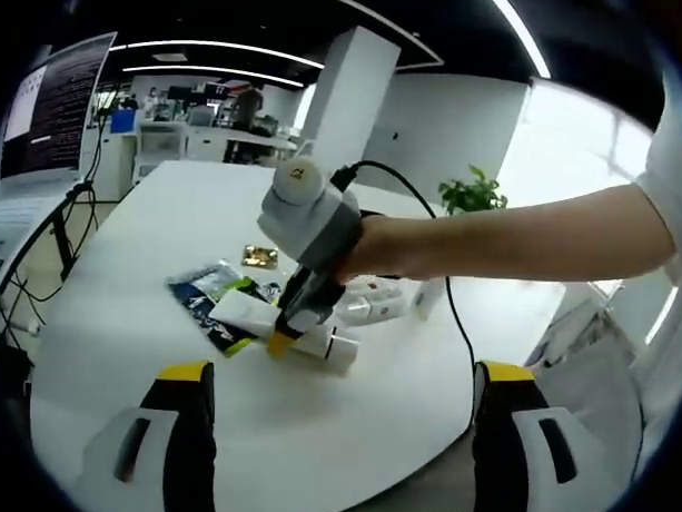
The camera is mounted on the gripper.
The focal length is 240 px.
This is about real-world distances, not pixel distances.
Question: What distance is there between the spot at pixel (x=486, y=138) and the spot at pixel (x=414, y=101)? Roughly is fine.
Answer: 1.4 metres

Question: The spot at pixel (x=408, y=308): more than 0.2 metres from the lens or not?
Answer: yes

Question: Quick one: the spot at pixel (x=486, y=138) or the spot at pixel (x=464, y=286), which is farther out from the camera?
Answer: the spot at pixel (x=486, y=138)

Question: In this picture, how far from the camera is the spot at pixel (x=437, y=119)? Roughly is fine.
Answer: 2.7 metres

